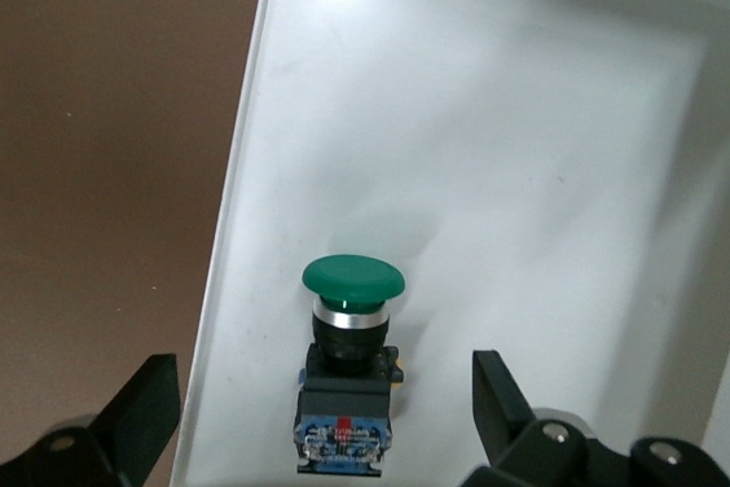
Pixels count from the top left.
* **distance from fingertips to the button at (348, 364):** 2.2 cm
